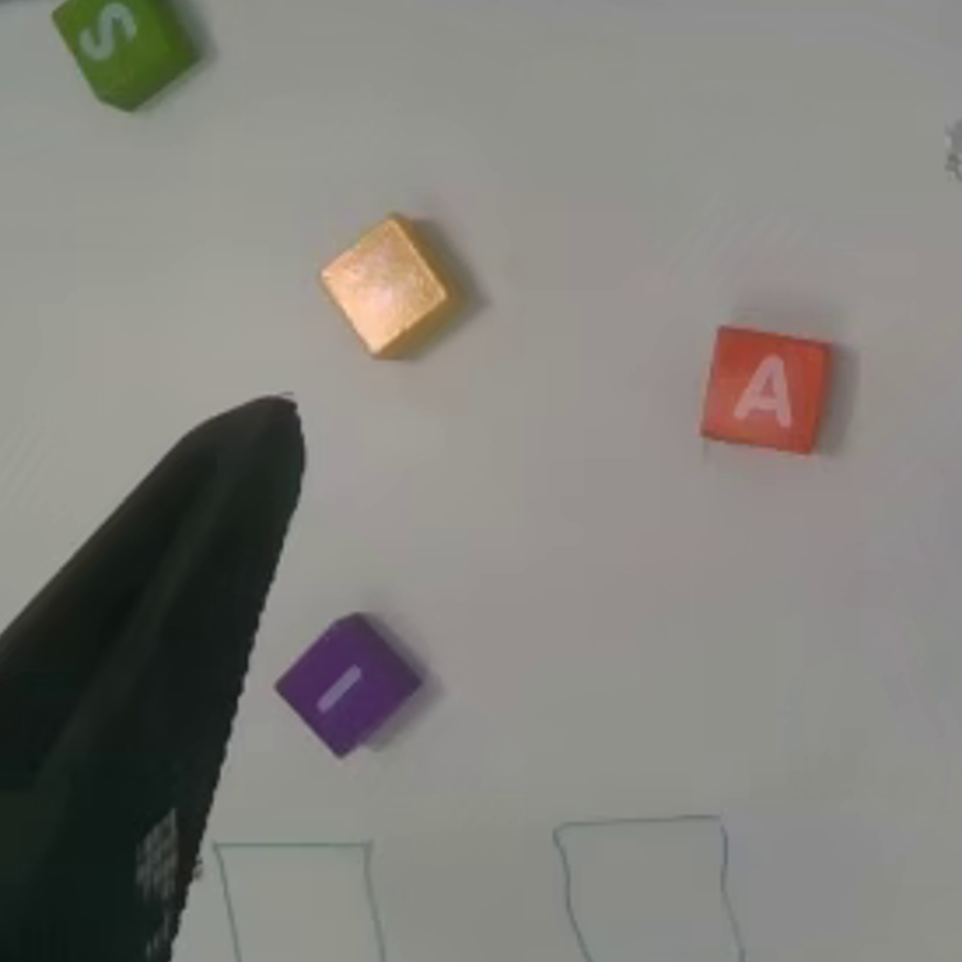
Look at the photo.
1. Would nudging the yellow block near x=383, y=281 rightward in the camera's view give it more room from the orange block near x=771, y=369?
No.
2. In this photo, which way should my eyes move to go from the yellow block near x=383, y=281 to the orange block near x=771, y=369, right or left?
Right.
